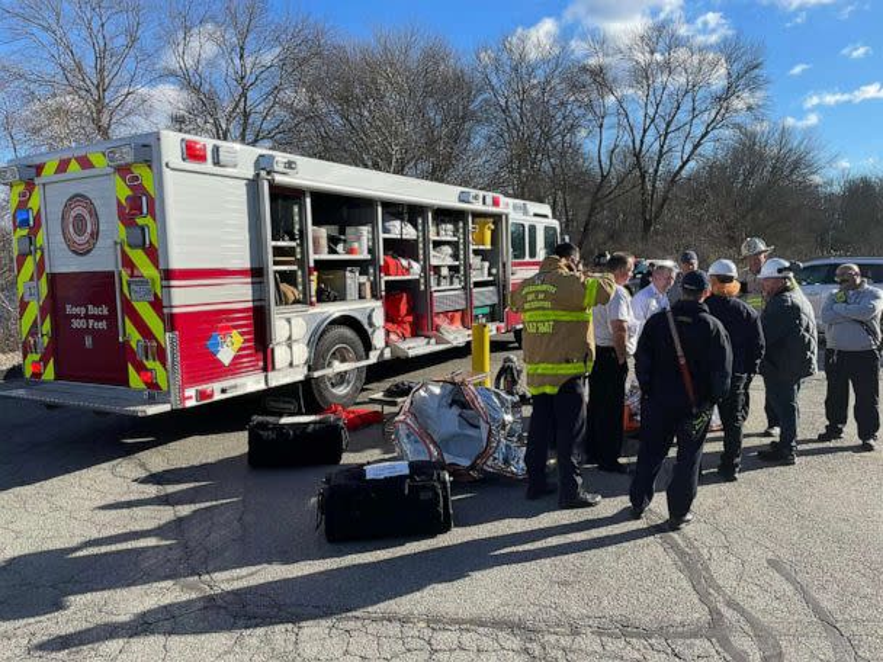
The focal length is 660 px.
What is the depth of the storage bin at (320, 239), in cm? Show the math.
Edge pixels: (319, 226), (321, 255)
Real size ≈ 32.4 cm
Apparent size = sqrt((321 - 319)^2 + (255 - 226)^2) = 29 px
Depth = focal length * real size / apparent size = 660 * 32.4 / 29 = 737.4 cm
